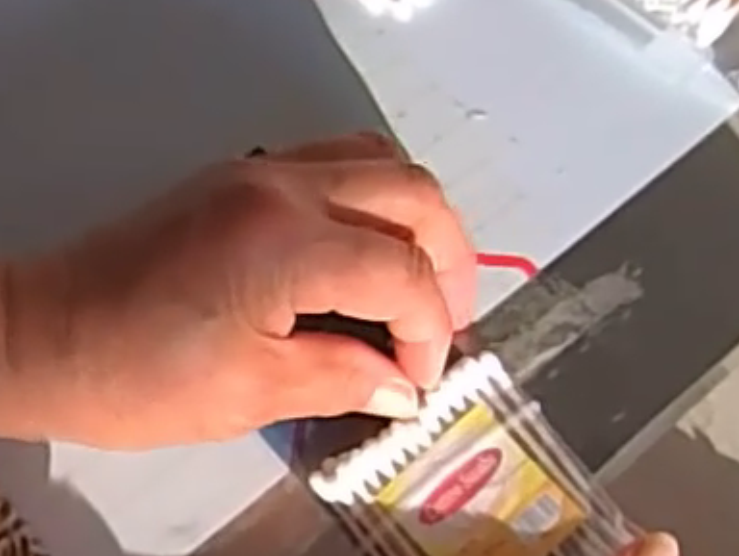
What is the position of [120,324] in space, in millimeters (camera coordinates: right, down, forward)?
(-60, 11, 292)

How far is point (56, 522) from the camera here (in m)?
0.342

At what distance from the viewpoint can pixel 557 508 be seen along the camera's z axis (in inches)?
12.82

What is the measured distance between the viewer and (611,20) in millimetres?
398

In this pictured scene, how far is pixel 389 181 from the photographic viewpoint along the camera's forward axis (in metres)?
0.320

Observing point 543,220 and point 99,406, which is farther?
point 543,220

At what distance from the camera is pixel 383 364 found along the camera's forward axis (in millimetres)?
331

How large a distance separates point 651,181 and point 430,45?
86 mm

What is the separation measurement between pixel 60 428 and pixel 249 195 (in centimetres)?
7.5

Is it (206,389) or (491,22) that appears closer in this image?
(206,389)

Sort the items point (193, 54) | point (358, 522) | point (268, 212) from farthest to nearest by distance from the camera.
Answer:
point (193, 54), point (358, 522), point (268, 212)

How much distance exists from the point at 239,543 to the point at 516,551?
7.7 cm

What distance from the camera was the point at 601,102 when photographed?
1.268 feet

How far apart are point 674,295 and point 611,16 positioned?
0.329ft

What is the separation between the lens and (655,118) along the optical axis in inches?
15.04

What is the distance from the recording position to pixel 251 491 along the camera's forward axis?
13.35 inches

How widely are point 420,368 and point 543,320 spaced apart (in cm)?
4.7

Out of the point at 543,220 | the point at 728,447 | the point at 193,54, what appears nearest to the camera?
the point at 543,220

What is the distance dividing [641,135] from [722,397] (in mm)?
484

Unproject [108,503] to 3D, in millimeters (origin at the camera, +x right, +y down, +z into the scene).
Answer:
(-73, 63, 340)

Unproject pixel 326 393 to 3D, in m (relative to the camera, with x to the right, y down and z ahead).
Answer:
(-0.011, 0.031, 0.321)

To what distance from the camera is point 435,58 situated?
1.300 feet

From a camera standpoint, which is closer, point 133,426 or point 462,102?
point 133,426
